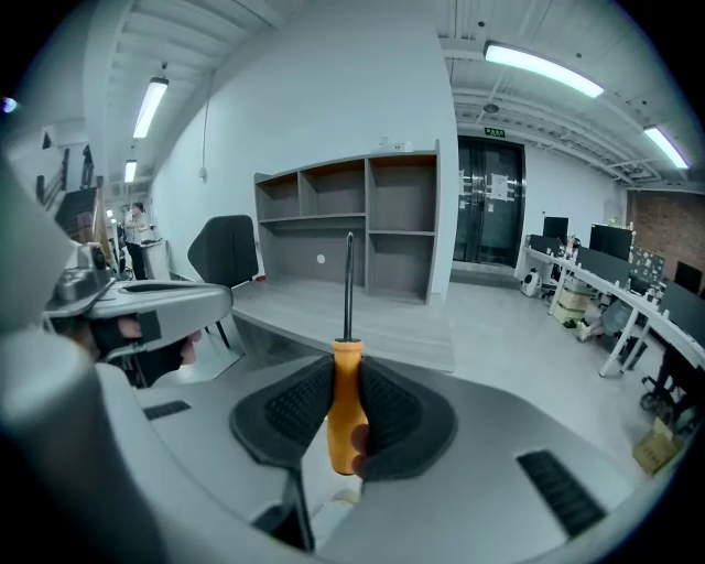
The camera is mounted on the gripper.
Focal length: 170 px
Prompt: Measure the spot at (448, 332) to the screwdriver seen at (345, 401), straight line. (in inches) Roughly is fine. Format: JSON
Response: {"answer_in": 19}

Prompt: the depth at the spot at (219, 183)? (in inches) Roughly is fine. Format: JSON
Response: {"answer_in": 42}

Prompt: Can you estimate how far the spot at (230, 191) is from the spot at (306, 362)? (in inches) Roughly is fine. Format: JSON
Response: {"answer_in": 58}

